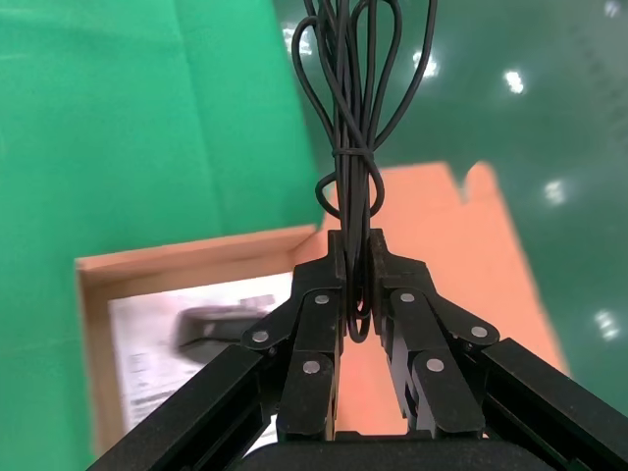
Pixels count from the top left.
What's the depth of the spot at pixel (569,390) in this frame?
8.2 cm, roughly.
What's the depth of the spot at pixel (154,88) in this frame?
38.5 cm, roughly.
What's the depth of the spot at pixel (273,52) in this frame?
46.4 cm, roughly.
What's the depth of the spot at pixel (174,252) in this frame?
30.3 cm, roughly.
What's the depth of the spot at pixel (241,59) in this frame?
44.0 cm, roughly.
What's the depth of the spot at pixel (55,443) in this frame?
26.7 cm, roughly.
